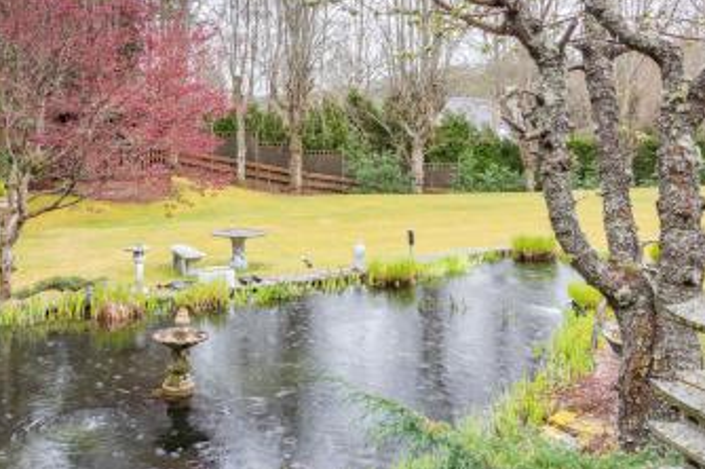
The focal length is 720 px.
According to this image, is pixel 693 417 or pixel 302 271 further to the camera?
pixel 302 271

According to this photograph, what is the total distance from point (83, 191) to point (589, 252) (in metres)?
10.2

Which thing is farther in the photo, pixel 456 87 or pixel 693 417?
pixel 456 87

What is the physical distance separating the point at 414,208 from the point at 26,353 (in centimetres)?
1609

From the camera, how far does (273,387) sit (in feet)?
27.2

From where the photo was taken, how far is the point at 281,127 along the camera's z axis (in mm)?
29343

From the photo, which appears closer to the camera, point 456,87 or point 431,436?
point 431,436

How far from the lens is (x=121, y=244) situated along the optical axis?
16.6 m

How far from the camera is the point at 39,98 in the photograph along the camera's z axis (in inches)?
427

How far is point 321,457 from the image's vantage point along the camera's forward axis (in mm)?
6520

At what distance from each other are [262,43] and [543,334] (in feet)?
66.3

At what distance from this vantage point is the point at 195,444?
678cm

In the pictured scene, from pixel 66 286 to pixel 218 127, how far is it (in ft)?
59.9

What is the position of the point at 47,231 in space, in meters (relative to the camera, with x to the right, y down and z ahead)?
(-7.69, -0.11, 18.63)

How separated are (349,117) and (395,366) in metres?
21.5

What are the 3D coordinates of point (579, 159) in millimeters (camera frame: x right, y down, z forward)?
(9159, -3049, 28777)

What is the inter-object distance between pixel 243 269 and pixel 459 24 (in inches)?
360

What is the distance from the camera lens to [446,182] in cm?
2959

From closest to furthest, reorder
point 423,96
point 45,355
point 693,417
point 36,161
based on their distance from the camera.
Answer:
point 693,417 < point 45,355 < point 36,161 < point 423,96

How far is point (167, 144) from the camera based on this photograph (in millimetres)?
12087

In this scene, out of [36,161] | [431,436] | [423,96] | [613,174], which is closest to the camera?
[431,436]

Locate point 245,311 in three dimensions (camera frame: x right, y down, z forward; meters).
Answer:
(-1.67, 1.20, 11.60)

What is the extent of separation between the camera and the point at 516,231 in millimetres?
19048
